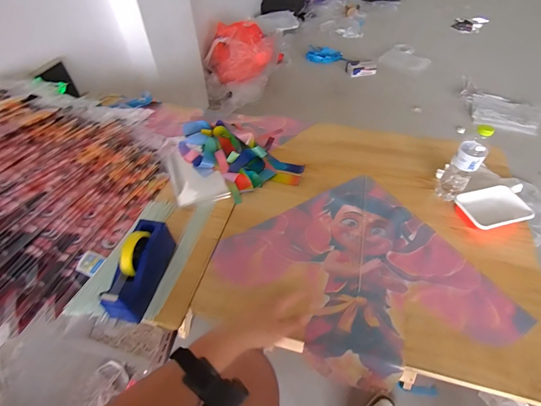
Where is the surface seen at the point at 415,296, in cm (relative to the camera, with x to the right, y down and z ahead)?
(32.5, 20.9, 68.6)

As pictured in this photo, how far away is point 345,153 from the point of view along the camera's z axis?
0.992m

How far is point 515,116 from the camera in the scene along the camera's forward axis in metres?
1.804

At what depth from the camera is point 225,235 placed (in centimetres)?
79.2

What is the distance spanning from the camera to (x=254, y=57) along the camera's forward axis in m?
1.972

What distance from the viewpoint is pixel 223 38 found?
1.941 m

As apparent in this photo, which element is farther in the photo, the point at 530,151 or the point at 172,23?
the point at 530,151

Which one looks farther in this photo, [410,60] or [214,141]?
[410,60]

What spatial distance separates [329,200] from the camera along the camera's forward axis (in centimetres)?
86.0

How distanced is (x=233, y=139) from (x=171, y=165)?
0.213m

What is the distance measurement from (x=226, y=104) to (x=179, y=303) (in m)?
1.574

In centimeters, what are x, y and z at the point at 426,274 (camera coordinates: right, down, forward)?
(36.4, 16.7, 71.5)

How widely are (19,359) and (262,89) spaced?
1.871 m

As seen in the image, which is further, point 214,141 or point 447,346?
point 214,141

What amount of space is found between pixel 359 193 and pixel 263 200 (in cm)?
27.7

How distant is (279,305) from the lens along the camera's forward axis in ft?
1.634

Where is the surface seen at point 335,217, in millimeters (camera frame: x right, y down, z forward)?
(175, 38, 820)

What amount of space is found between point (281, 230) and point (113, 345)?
0.484 metres

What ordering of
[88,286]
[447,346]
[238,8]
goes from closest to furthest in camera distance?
[447,346] → [88,286] → [238,8]

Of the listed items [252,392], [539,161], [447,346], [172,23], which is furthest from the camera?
[539,161]

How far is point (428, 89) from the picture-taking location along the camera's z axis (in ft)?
6.967

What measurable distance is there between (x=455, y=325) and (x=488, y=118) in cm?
164.2

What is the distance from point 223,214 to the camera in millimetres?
832
